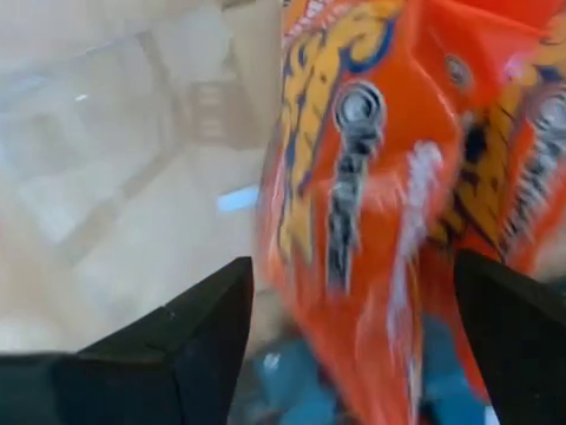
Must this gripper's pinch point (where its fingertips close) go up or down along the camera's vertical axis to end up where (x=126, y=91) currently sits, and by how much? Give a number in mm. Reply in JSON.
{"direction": "up", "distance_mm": 71}

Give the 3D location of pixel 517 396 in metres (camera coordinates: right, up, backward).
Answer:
(0.049, -0.038, -0.075)

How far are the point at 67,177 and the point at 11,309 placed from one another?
85 mm

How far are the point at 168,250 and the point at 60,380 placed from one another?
167 mm

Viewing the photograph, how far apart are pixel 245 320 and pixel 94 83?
131 millimetres

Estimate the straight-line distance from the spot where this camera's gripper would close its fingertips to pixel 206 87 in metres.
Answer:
0.108

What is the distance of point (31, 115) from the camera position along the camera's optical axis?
174 millimetres

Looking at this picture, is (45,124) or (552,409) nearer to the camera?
(552,409)

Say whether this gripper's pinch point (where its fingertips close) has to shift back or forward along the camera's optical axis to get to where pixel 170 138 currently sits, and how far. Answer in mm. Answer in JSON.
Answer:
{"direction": "forward", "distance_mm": 69}

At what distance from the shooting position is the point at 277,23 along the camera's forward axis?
0.526 ft

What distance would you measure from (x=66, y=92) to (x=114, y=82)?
0.022 metres

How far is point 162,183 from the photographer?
0.184m

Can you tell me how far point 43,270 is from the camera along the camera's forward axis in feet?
0.662

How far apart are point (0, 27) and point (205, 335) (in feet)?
0.550

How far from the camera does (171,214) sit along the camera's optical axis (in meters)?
0.191

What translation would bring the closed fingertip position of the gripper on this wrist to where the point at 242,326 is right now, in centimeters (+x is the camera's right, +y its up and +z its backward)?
(-2.8, -0.9, 1.6)

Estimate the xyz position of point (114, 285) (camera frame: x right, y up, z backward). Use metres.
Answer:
(-0.087, -0.038, -0.206)

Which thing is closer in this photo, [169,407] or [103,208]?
[169,407]

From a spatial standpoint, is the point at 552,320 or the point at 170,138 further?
the point at 170,138

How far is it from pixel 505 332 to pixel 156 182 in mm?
155

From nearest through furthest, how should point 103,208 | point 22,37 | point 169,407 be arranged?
point 169,407 → point 22,37 → point 103,208

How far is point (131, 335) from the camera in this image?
0.064 meters

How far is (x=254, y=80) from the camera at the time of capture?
168 millimetres

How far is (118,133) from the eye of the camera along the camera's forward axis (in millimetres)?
175

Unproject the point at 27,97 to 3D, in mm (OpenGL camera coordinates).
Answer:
(-110, 50, -172)

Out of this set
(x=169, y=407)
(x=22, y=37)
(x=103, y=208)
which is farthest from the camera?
(x=103, y=208)

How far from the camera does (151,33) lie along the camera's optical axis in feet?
0.532
